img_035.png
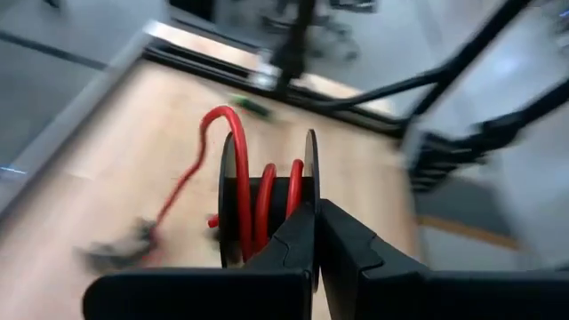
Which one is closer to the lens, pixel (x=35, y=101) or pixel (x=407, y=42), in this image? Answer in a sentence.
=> Pixel (x=35, y=101) and pixel (x=407, y=42) differ in depth, and the closer of them is pixel (x=35, y=101).
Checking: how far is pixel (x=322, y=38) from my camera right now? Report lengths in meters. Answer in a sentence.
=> In this image, the depth of pixel (x=322, y=38) is roughly 2.77 meters.
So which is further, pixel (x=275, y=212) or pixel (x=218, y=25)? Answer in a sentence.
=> Checking pixel (x=275, y=212) against pixel (x=218, y=25), the farther from the camera turns out to be pixel (x=218, y=25).
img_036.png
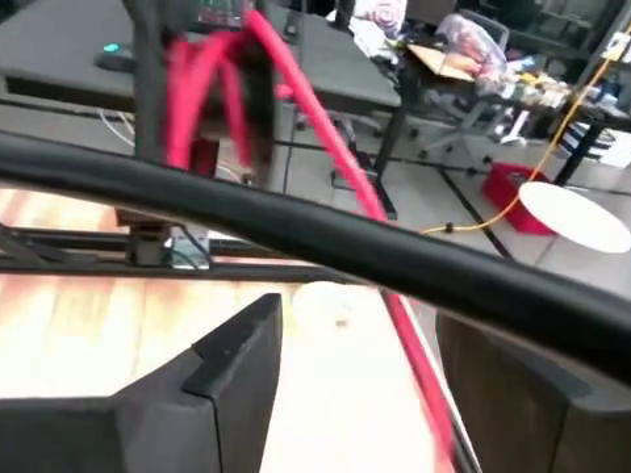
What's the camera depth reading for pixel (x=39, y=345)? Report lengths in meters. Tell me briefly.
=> The distance from the camera to pixel (x=39, y=345) is 0.49 meters.
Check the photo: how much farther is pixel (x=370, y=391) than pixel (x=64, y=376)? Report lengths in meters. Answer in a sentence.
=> The distance from the camera to pixel (x=370, y=391) minus the distance to pixel (x=64, y=376) comes out to 0.08 meters.
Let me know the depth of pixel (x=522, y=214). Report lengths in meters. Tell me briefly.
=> The camera is separated from pixel (x=522, y=214) by 2.67 meters.
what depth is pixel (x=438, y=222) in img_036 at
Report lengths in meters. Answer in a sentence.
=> From the lens, pixel (x=438, y=222) in img_036 is about 2.53 meters away.
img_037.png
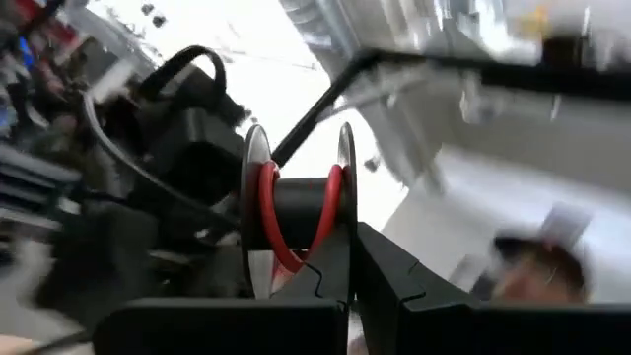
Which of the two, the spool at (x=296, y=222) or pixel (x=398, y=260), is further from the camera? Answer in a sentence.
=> For the spool at (x=296, y=222) versus pixel (x=398, y=260), the deeper object is the spool at (x=296, y=222).
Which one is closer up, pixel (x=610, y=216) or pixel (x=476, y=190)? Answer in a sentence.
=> Between pixel (x=610, y=216) and pixel (x=476, y=190), the one that comes first in depth is pixel (x=610, y=216).
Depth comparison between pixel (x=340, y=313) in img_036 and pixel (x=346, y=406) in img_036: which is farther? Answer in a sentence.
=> Of pixel (x=340, y=313) in img_036 and pixel (x=346, y=406) in img_036, the more distant from the viewpoint is pixel (x=340, y=313) in img_036.
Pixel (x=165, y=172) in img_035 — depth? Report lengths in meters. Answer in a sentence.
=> Pixel (x=165, y=172) in img_035 lies at roughly 0.57 meters from the camera.
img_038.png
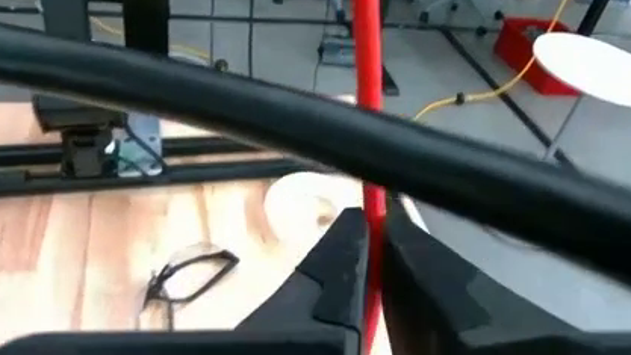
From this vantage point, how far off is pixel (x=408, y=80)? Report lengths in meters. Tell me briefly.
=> The distance from the camera to pixel (x=408, y=80) is 2.52 meters.
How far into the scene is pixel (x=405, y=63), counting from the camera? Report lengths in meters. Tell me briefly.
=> Pixel (x=405, y=63) appears at a camera distance of 2.65 meters.
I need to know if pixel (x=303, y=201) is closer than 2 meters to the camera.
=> Yes
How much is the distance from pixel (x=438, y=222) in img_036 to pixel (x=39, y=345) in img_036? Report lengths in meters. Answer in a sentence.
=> Measured in 3D, the distance from pixel (x=438, y=222) in img_036 to pixel (x=39, y=345) in img_036 is 2.30 meters.
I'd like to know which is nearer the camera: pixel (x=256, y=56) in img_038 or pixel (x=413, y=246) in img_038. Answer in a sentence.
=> When pixel (x=256, y=56) in img_038 and pixel (x=413, y=246) in img_038 are compared by distance to the camera, the closer is pixel (x=413, y=246) in img_038.
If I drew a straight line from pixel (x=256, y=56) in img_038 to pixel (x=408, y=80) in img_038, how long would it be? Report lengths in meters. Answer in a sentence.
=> A straight line from pixel (x=256, y=56) in img_038 to pixel (x=408, y=80) in img_038 would be 0.80 meters long.
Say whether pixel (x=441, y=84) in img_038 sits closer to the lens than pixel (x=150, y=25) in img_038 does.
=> No
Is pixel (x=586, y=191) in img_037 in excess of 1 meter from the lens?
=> Yes
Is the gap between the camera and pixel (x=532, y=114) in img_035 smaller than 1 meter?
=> Yes
